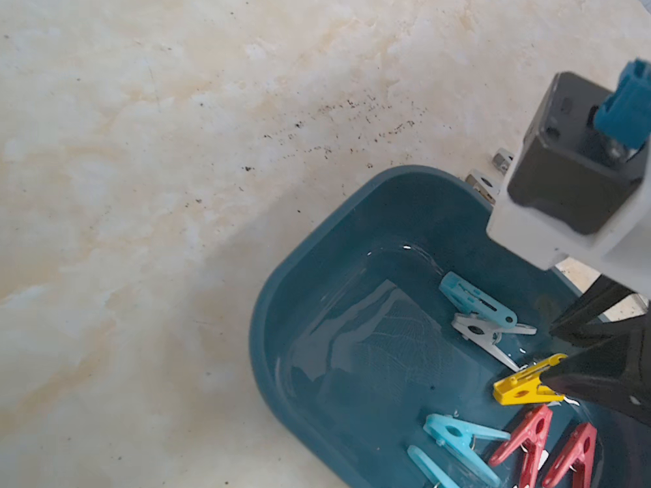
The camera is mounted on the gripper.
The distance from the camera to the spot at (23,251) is 24.6 cm.
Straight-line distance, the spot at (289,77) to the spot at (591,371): 26.9 cm.
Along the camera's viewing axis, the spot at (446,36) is 40.5 cm out.
